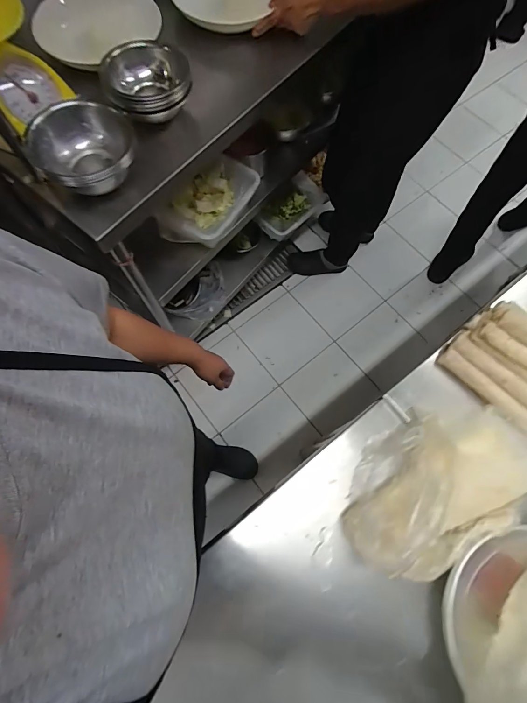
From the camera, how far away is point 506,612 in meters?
0.324

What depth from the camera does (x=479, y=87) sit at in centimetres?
207.6

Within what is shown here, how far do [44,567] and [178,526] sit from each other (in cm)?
9.6

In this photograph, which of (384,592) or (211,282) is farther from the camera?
(211,282)

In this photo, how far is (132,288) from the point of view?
2.780 feet

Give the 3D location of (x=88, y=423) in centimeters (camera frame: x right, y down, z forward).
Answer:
(-10.7, 4.4, 21.2)

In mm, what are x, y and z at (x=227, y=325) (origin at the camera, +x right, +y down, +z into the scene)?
(-155, -115, 1503)

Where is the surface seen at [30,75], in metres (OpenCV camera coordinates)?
(-0.431, -0.511, 0.638)

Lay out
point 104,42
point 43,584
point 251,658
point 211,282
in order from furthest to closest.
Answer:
point 211,282, point 104,42, point 251,658, point 43,584

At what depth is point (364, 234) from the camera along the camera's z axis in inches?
65.97

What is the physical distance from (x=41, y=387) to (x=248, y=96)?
3.111 ft

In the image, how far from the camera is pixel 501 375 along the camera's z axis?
48.2cm

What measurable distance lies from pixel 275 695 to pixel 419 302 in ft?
4.769

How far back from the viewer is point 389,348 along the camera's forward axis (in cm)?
146.0

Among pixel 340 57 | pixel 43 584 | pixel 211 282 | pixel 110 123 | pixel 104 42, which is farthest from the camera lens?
pixel 211 282

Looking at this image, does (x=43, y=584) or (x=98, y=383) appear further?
(x=98, y=383)

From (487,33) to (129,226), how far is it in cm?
100.3

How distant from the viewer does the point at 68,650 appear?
0.507 ft

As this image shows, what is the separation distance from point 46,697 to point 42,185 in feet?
2.502

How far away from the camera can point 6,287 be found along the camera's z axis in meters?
0.203

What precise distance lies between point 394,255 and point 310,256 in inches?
15.75

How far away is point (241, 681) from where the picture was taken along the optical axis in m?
0.377

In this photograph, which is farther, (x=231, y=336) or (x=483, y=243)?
(x=483, y=243)
